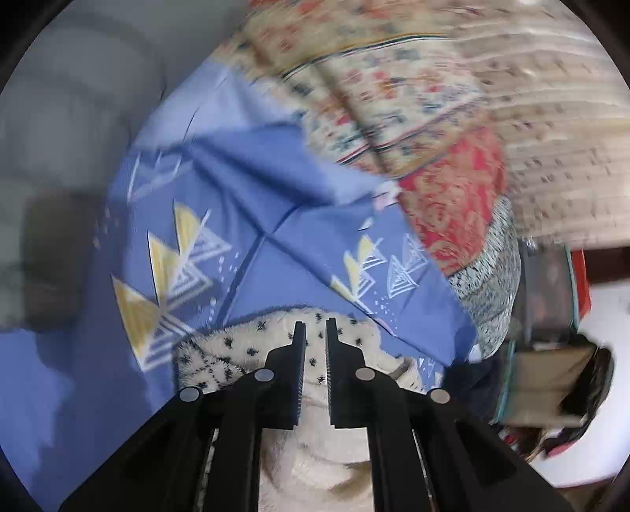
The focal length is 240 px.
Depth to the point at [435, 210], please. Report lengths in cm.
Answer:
33.7
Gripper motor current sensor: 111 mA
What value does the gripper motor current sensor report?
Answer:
111 mA
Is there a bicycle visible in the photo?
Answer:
No, there is no bicycle visible in the photo.
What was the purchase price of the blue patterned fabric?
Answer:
The photo does not show what the blue patterned fabric cost.
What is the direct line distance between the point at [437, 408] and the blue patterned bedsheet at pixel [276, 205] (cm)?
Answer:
21.7
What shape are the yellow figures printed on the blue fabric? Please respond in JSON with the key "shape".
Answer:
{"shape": "triangle"}
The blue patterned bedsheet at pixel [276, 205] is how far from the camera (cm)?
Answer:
23.2
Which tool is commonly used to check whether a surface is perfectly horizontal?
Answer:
A spirit level
